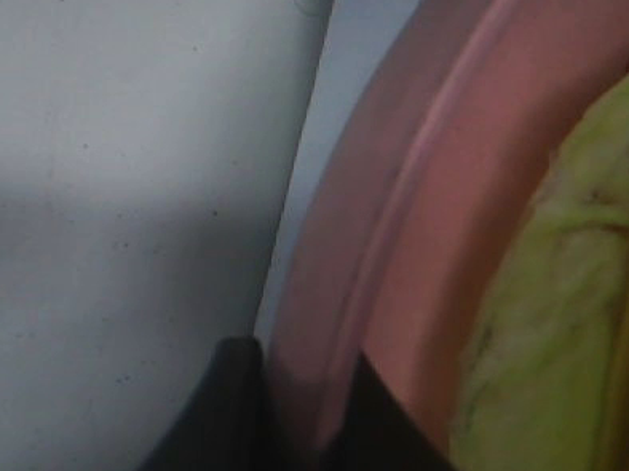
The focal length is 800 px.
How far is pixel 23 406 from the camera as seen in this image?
0.583ft

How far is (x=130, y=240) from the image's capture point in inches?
7.19

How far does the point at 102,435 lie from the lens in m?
0.190

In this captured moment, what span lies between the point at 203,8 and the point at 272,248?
0.203ft

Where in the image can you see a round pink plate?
(409, 206)

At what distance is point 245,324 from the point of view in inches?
8.04

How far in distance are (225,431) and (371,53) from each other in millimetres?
95

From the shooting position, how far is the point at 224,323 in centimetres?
20.1

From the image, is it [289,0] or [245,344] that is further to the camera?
[289,0]

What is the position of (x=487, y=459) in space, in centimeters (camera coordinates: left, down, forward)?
(-2.7, 3.5, 13.1)

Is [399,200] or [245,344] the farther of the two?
[245,344]

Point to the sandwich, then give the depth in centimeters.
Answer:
(569, 364), 12.8 centimeters

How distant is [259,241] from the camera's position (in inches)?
7.91

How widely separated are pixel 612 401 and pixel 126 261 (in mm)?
107

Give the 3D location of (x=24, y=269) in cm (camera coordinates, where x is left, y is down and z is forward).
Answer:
(6.3, 0.7, 17.1)

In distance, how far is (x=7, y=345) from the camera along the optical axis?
172 mm

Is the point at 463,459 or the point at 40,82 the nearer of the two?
the point at 463,459

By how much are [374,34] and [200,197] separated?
0.059 m

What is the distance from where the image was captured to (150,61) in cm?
17.6
